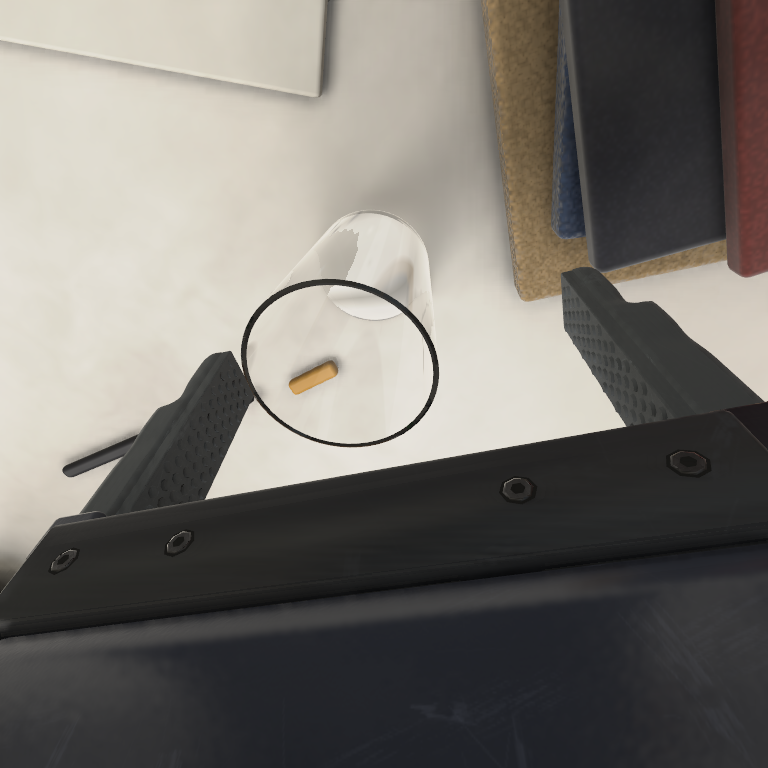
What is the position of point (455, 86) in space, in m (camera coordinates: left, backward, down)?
(-0.031, -0.199, -0.129)

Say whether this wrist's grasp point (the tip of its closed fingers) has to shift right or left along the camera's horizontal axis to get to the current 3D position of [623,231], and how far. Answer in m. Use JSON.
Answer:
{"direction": "right", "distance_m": 0.089}

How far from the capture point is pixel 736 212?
0.523 ft

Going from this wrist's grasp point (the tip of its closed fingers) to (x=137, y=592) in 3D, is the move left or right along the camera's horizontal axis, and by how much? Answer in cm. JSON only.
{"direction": "left", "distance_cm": 3.7}

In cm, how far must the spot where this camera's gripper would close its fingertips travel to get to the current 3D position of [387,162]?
11.0

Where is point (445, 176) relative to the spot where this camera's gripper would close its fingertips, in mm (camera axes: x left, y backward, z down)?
(-27, -64, -84)

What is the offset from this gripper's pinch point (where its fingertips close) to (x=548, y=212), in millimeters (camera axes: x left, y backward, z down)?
(-71, -49, -61)

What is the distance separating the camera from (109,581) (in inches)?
2.62

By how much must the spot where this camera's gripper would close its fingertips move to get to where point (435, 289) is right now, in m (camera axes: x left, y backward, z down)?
(-0.026, -0.097, -0.037)

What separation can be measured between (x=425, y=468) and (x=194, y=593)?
3.6cm

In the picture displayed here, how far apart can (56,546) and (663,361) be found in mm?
116

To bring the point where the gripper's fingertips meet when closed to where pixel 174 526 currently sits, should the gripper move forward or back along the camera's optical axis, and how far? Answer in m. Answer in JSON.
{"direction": "back", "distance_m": 0.083}

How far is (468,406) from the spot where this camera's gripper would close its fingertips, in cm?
15.2

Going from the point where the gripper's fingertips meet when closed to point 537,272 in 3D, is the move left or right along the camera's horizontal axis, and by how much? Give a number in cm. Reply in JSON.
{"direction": "right", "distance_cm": 7.1}

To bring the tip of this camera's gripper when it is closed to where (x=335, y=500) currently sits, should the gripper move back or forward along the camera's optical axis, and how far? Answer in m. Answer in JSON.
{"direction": "back", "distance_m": 0.088}

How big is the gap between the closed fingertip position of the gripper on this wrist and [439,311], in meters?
0.111

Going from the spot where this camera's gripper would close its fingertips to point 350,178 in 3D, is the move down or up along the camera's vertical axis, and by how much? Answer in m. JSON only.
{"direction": "up", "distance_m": 0.085}

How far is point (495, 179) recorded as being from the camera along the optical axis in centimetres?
21.9

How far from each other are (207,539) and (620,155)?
0.177 m

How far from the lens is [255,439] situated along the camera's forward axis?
0.325 m
